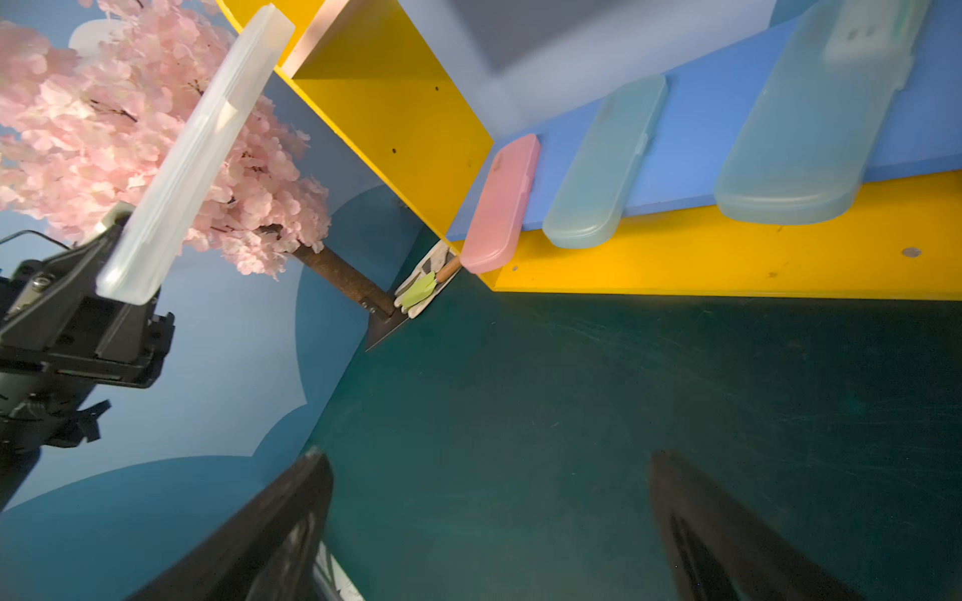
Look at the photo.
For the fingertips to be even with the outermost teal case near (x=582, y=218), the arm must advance 26 cm.
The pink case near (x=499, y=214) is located 35 cm from the end effector's fingertips.
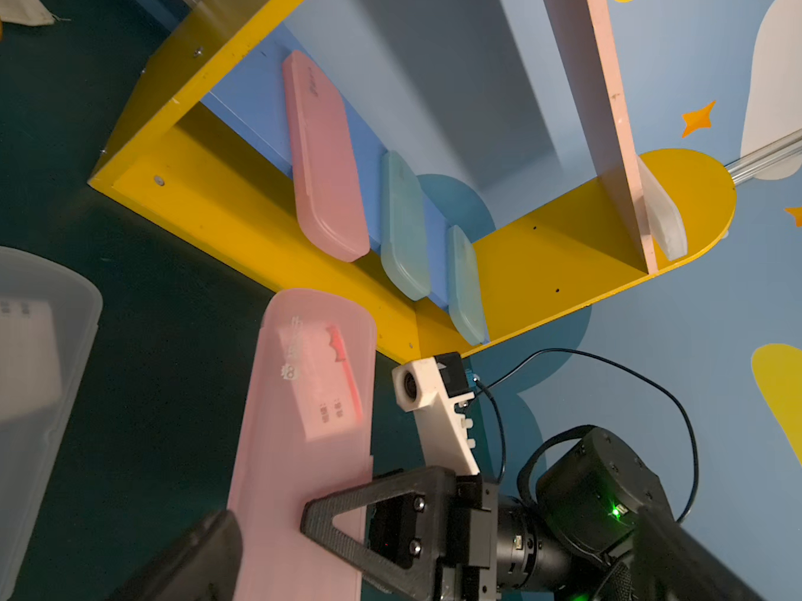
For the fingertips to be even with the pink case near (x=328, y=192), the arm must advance 28 cm.
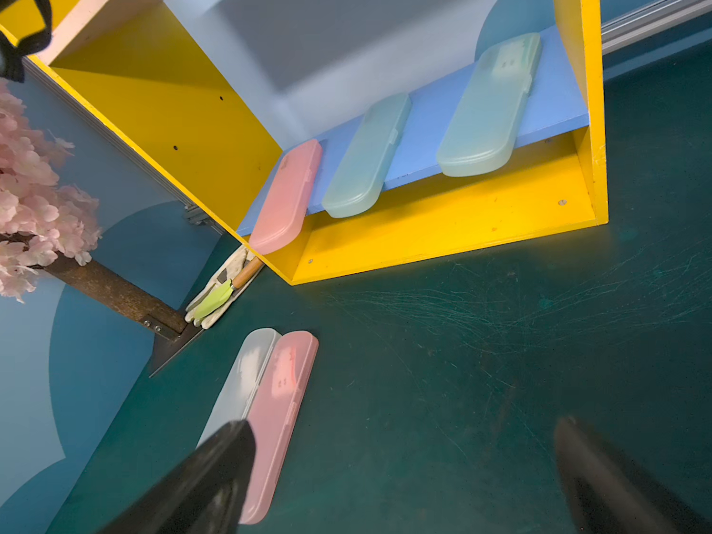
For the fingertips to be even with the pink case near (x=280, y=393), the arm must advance 26 cm.
